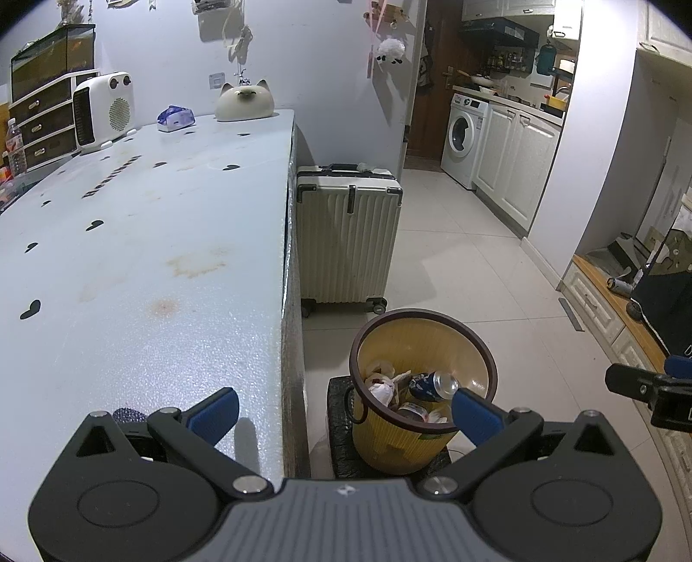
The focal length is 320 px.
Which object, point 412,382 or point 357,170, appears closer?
point 412,382

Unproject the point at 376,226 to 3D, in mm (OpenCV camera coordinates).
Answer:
(103, -294, 1036)

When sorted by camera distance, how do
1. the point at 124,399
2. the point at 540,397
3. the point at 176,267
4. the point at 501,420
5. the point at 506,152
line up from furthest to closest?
the point at 506,152
the point at 540,397
the point at 176,267
the point at 124,399
the point at 501,420

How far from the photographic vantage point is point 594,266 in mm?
1316

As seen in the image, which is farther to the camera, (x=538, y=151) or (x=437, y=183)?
(x=437, y=183)

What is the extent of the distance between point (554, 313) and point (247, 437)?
5.522 feet

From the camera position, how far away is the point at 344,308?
1309 millimetres

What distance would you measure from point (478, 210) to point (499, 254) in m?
0.62

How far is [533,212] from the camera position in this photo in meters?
1.71

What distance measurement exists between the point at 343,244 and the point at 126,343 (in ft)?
3.08

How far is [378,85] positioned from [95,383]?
113.5cm

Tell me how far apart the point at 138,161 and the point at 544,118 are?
2.06m

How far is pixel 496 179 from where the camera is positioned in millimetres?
2066

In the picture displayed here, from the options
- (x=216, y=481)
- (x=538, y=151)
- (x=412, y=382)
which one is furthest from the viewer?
(x=538, y=151)

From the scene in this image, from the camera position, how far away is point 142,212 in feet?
1.06

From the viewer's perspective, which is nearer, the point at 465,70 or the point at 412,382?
the point at 412,382

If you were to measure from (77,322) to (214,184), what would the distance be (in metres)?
0.27

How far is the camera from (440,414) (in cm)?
58.5

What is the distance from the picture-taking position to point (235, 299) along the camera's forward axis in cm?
22.0

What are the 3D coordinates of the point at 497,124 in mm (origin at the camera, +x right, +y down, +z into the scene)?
(1126, -1414, 1889)

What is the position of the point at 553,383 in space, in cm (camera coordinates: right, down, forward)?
(83.9, 27.3, 108.5)

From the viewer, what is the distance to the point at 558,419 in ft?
3.18

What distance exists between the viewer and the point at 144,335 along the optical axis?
0.616 feet
